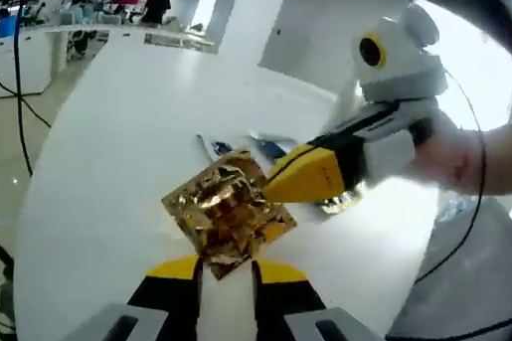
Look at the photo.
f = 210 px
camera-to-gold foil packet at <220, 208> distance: 5 inches
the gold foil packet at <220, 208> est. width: 2 inches
